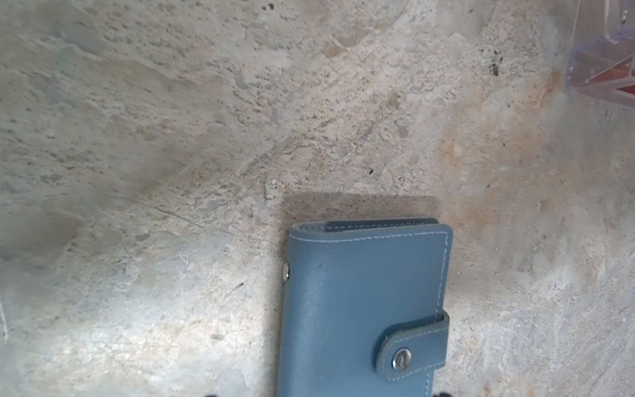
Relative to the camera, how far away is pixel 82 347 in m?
0.132

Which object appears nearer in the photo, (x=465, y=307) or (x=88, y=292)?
(x=88, y=292)

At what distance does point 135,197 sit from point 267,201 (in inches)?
1.76

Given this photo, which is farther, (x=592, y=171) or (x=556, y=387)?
(x=556, y=387)

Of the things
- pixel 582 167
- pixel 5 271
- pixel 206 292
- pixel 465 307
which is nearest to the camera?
pixel 5 271

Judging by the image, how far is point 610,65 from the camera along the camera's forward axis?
0.650ft

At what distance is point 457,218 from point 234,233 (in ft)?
0.366

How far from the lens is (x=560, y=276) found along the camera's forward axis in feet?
0.811

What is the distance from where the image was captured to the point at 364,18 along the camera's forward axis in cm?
15.4

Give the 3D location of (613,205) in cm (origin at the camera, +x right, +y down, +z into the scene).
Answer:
(19.6, 0.4, 26.0)

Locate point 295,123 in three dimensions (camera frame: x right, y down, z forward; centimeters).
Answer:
(-0.8, -2.6, 15.0)

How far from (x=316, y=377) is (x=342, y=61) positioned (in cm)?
11.4

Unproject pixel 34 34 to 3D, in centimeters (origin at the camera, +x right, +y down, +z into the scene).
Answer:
(-7.8, -4.3, 11.0)

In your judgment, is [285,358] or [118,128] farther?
[285,358]

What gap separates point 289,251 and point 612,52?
0.187 m

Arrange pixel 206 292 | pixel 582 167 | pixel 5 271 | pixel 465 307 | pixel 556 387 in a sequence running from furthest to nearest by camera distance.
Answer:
pixel 556 387 > pixel 582 167 > pixel 465 307 > pixel 206 292 > pixel 5 271

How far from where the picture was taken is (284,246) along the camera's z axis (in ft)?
0.516

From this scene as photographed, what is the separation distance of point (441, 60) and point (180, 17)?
11.0 centimetres

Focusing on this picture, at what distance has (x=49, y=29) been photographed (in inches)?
4.40

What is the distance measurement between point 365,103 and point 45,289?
0.125m

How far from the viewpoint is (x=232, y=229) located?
147 millimetres

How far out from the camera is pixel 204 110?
134 mm

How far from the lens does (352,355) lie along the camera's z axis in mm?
161
